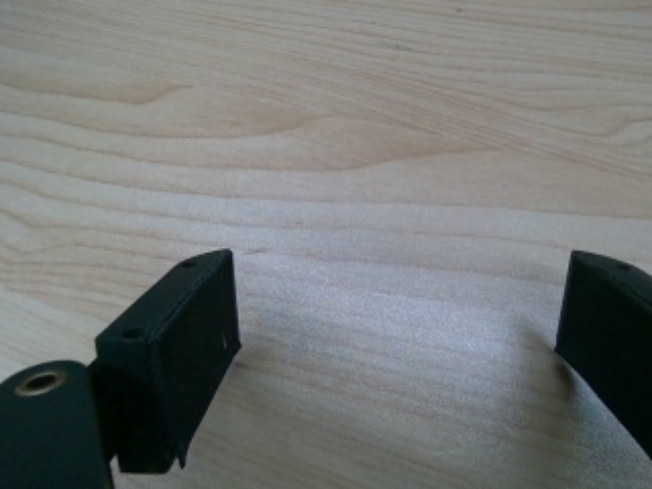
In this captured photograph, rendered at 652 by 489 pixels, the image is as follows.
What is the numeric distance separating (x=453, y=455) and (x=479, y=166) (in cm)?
8.1

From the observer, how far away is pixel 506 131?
5.37 inches

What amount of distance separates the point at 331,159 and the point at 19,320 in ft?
0.30

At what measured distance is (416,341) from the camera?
0.344ft

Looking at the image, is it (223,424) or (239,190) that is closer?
(223,424)

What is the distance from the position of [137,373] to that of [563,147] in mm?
130

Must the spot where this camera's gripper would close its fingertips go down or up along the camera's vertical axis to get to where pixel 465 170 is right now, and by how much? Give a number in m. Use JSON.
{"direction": "up", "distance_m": 0.029}

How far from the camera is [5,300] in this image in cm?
12.1

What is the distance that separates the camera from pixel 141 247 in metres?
0.13

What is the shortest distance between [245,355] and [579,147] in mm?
115

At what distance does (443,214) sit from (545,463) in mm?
65

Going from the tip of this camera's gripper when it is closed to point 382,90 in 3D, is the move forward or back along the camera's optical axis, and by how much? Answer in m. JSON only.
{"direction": "forward", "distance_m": 0.039}

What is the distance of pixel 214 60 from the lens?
6.54 inches

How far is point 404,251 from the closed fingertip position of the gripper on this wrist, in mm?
9

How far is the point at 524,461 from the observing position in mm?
89

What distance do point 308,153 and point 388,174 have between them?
2.6 cm

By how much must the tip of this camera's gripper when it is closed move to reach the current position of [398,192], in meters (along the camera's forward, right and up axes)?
(0.016, 0.004, 0.022)

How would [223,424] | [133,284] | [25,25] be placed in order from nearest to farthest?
1. [223,424]
2. [133,284]
3. [25,25]

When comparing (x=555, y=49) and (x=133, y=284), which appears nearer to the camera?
(x=133, y=284)

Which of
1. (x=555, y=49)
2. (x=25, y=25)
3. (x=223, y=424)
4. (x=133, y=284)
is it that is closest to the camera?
(x=223, y=424)

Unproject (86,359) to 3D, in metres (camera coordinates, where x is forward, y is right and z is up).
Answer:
(0.111, -0.058, -0.028)

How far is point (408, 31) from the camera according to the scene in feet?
0.55

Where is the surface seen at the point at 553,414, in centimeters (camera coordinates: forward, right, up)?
(9.3, 5.0, -3.7)

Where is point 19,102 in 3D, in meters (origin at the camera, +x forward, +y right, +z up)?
(0.161, -0.106, 0.049)

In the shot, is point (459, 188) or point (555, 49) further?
point (555, 49)

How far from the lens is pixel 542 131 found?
0.443 ft

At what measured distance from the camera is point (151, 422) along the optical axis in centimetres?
6.6
